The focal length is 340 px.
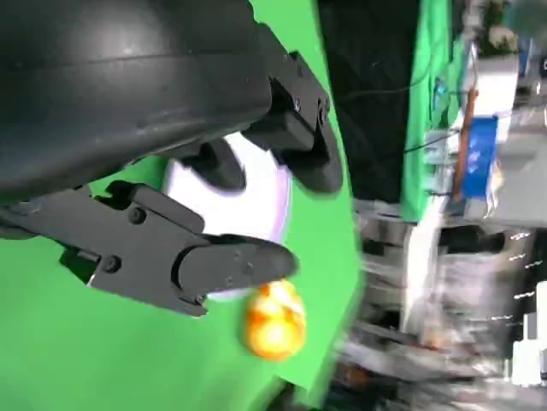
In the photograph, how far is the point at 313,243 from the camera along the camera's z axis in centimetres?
58.0

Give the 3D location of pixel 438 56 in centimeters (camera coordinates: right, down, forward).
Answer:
(42.0, -39.7, 87.6)

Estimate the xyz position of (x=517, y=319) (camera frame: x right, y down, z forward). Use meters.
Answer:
(2.113, 1.001, 2.937)

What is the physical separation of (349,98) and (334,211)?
1.368ft

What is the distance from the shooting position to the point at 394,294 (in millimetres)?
3424

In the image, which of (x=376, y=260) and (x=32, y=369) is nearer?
(x=32, y=369)

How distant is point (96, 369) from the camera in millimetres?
254

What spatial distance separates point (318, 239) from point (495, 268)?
10.896 ft

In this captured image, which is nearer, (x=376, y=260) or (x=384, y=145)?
(x=384, y=145)

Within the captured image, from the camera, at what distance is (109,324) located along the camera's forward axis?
260 millimetres

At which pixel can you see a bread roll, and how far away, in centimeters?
(273, 319), 42.4 centimeters

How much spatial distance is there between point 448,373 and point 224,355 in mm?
2918

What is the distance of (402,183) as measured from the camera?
41.21 inches

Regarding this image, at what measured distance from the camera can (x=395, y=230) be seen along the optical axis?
3497 mm

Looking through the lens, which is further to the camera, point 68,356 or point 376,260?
point 376,260

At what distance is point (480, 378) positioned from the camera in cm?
258.8

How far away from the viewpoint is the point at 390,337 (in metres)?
3.015

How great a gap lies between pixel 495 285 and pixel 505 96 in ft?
6.885

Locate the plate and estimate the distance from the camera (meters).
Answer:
(271, 200), 0.417 meters
